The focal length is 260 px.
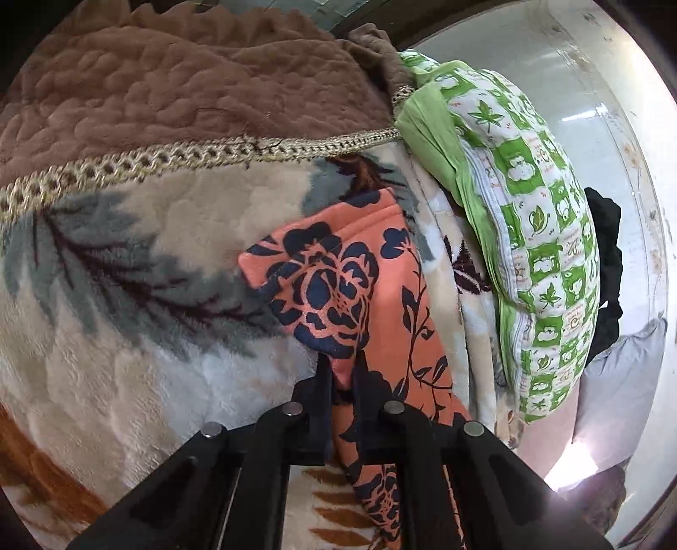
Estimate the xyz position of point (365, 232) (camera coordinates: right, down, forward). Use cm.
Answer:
(1.6, -3.4, 14.5)

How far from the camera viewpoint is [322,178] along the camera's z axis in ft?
0.44

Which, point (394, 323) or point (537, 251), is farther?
point (537, 251)

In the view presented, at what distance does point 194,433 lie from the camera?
68 mm

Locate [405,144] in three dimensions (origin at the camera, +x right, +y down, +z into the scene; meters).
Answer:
(0.066, -0.142, 0.216)

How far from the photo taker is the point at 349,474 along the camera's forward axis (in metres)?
0.11

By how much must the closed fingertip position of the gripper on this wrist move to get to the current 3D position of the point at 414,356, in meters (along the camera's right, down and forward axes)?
(0.051, 0.008, 0.030)

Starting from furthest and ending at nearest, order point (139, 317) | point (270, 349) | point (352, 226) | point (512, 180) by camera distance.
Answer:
point (512, 180) > point (352, 226) > point (270, 349) > point (139, 317)

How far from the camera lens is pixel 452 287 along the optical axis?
22.2 cm

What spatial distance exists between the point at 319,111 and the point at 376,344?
150 mm

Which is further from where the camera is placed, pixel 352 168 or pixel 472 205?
pixel 472 205

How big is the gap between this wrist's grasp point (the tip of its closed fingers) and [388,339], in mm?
34

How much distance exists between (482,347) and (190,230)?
0.26 m

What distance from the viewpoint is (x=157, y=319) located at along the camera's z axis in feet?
0.22

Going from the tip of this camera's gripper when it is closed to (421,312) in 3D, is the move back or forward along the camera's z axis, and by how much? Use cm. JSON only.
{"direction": "forward", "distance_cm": 3.9}

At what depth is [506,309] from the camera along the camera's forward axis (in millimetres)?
264

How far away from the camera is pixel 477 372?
0.23m

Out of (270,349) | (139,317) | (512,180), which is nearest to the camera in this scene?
(139,317)

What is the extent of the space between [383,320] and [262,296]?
7.4cm

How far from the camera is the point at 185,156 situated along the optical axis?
0.08 metres

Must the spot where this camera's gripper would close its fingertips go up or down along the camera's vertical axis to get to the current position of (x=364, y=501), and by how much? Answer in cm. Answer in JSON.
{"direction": "down", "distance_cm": 8.3}

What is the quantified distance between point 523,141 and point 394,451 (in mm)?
227

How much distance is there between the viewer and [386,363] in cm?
14.2

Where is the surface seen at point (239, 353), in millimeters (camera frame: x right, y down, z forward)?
(-36, 22, 88)

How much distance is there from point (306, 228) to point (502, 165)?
16.9cm

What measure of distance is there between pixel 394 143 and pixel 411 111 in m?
0.04

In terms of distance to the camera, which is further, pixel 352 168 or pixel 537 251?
pixel 537 251
